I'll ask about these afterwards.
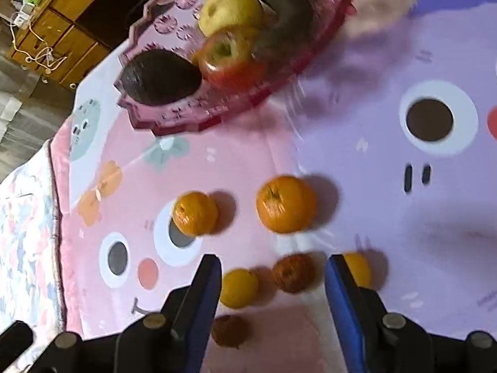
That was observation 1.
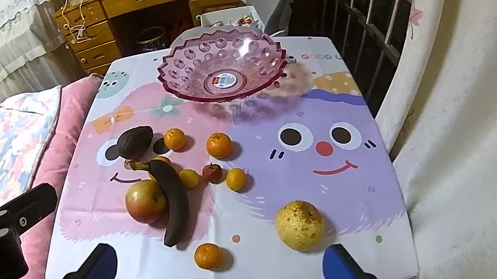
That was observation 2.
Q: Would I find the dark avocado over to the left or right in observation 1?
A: left
